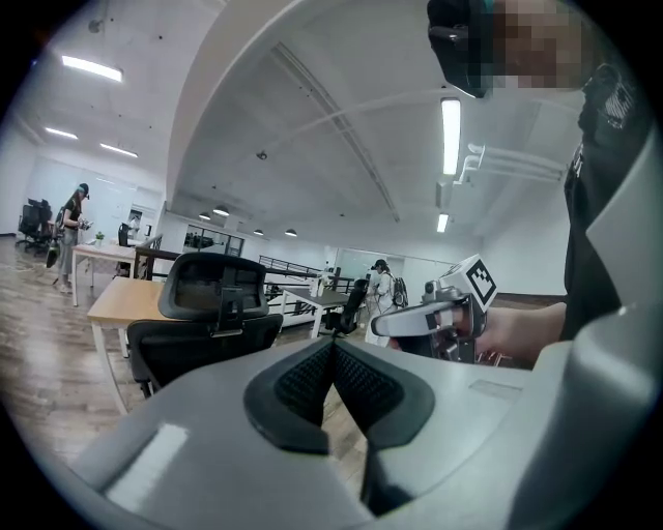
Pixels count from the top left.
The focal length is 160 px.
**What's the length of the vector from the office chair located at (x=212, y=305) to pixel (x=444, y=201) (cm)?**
342 centimeters.

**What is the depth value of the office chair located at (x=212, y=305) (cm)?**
36 centimeters.

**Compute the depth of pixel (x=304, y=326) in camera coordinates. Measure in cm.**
289 centimeters.

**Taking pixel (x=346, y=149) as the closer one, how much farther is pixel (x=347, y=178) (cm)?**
101 centimeters.

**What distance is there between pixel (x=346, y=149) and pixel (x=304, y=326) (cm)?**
357 centimeters.

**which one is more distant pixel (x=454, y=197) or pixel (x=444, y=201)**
Pixel (x=454, y=197).

